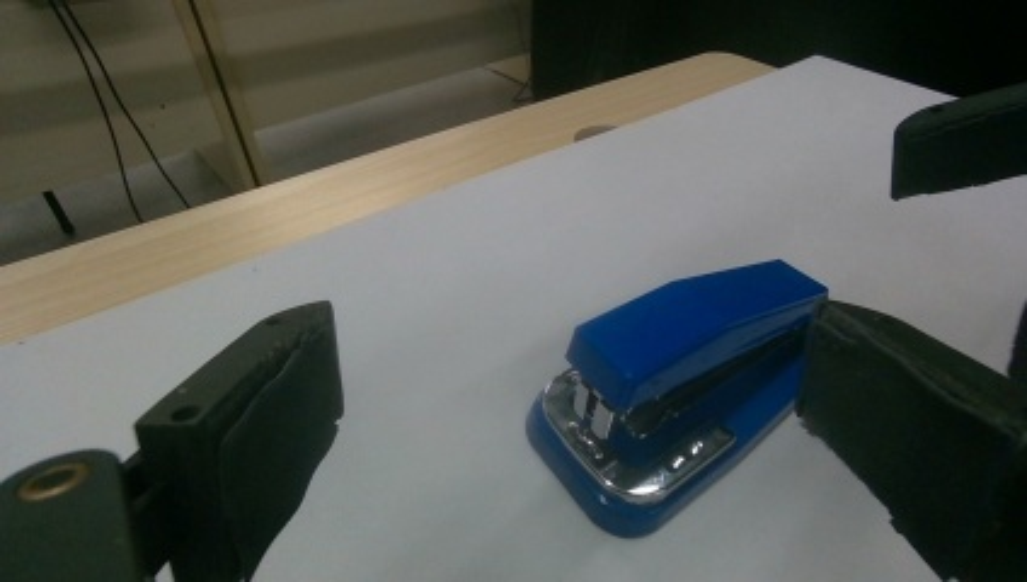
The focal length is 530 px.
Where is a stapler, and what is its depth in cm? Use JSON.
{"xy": [679, 430], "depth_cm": 16.7}
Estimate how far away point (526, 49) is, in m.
1.610
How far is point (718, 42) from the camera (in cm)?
90.7
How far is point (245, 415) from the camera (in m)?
0.064
